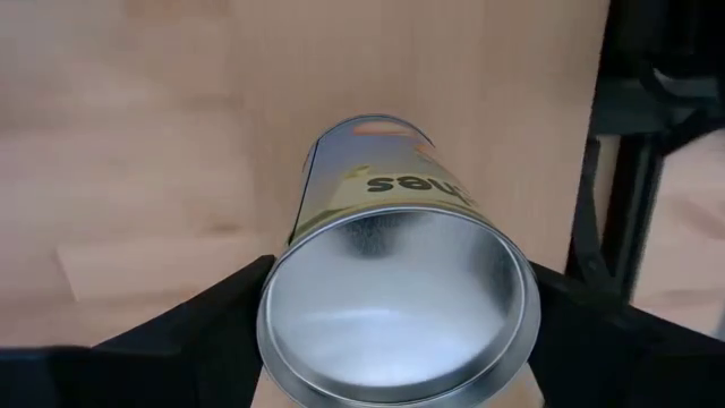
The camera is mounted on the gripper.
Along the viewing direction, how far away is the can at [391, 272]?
9.7 cm.

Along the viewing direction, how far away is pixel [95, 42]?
21.8 cm.

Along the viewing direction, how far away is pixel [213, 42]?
22.3 cm.

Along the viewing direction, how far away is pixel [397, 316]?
10.0 cm.

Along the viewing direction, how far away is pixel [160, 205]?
25.4 cm.

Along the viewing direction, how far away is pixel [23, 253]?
25.6 cm.

